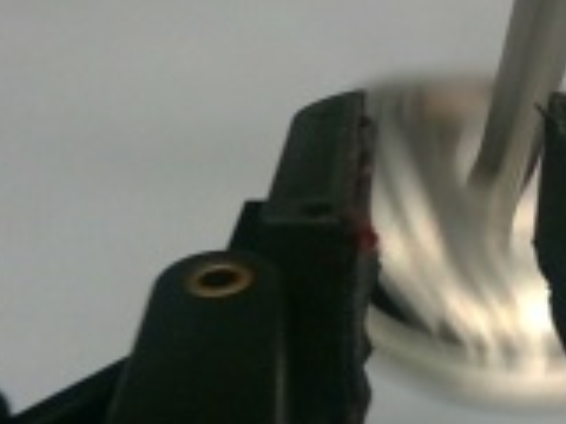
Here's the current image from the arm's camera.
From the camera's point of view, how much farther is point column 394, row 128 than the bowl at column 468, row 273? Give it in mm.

43 mm

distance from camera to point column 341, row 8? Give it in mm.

340 mm

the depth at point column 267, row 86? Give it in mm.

302 mm

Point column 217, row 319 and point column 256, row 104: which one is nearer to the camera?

point column 217, row 319

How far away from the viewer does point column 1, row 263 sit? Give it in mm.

243 mm

